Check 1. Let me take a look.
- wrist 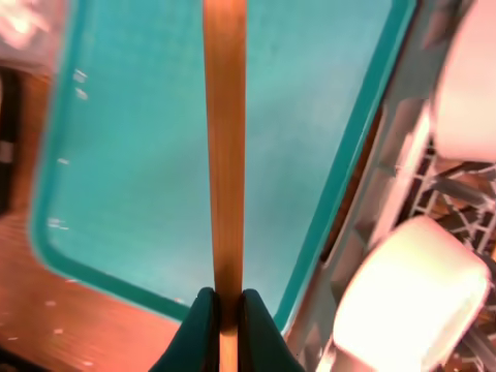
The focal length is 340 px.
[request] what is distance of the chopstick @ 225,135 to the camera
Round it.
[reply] About 7 centimetres.
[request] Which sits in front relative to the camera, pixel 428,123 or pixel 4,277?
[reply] Pixel 428,123.
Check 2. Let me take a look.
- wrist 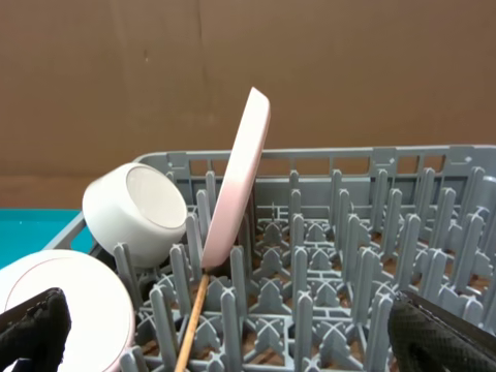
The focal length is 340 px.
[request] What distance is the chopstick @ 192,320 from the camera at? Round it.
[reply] About 29 centimetres.
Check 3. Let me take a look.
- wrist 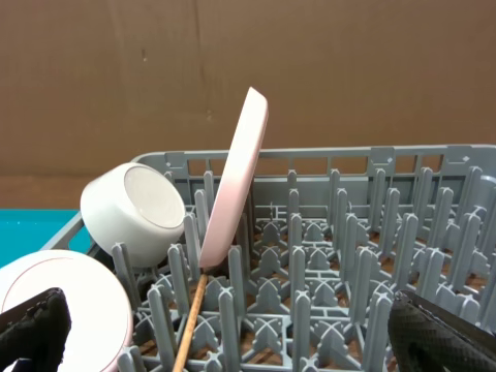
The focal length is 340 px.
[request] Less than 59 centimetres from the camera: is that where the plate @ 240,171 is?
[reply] Yes.
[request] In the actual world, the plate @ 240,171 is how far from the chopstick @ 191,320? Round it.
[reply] About 14 centimetres.
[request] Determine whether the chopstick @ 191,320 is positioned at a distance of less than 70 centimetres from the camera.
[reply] Yes.
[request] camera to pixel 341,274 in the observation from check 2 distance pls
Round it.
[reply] About 35 centimetres.
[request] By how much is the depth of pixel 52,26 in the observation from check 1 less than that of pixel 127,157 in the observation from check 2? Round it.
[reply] 35 centimetres.
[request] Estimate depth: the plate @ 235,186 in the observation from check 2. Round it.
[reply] About 26 centimetres.
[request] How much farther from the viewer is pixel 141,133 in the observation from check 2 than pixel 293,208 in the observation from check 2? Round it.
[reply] About 16 centimetres.
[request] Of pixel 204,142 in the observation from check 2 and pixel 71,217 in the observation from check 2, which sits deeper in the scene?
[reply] Pixel 204,142 in the observation from check 2.
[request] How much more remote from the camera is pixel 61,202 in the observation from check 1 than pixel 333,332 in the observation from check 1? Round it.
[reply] About 13 centimetres.
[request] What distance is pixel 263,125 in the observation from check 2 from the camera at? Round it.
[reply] About 27 centimetres.
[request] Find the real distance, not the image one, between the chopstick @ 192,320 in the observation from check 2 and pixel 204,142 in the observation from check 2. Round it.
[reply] About 39 centimetres.
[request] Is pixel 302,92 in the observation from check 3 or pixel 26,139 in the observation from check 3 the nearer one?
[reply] Pixel 302,92 in the observation from check 3.
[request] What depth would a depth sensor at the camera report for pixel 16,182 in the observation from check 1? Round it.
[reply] About 37 centimetres.
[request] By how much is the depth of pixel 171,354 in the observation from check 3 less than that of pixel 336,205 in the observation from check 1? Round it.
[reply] 5 centimetres.
